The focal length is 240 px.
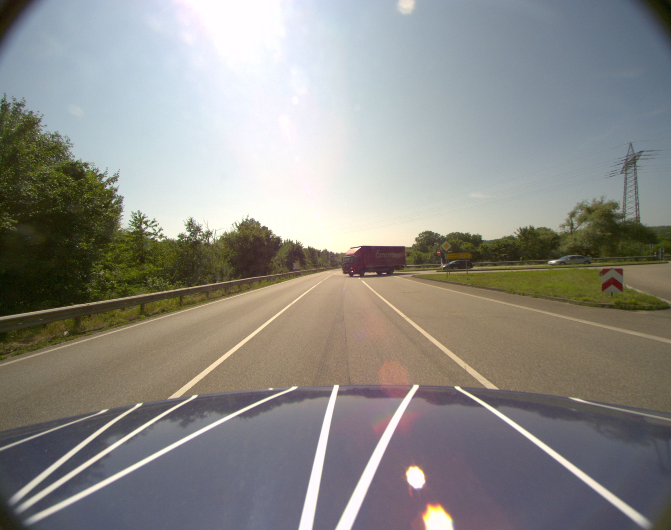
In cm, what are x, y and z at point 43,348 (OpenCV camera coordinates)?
(-648, 178, 521)

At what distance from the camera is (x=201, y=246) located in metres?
23.5

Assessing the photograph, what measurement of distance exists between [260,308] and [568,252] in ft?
194

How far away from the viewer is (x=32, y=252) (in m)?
8.17

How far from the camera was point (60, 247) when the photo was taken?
775 cm

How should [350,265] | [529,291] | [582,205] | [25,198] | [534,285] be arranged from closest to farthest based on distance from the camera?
[25,198]
[529,291]
[534,285]
[350,265]
[582,205]

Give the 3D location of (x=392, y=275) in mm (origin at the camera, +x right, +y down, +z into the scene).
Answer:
(6879, 936, 29405)

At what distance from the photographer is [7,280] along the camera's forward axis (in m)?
7.42

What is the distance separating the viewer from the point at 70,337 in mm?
5752

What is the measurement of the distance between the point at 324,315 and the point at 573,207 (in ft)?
221

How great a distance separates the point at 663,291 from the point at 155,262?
30.0 m

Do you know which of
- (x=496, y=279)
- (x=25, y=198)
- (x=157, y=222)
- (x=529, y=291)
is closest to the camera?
(x=25, y=198)

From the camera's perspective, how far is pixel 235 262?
29649 millimetres

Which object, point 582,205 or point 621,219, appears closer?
point 621,219

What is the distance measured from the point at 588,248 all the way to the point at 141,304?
61.4 m

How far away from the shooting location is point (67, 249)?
7812 millimetres

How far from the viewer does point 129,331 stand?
6446mm

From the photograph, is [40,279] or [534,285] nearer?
[40,279]

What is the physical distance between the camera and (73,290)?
9.81 m

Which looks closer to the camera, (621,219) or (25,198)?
(25,198)

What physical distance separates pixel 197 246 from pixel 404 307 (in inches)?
873

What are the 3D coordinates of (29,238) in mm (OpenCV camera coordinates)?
(-9882, -946, 7573)

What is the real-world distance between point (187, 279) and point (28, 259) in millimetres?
13462
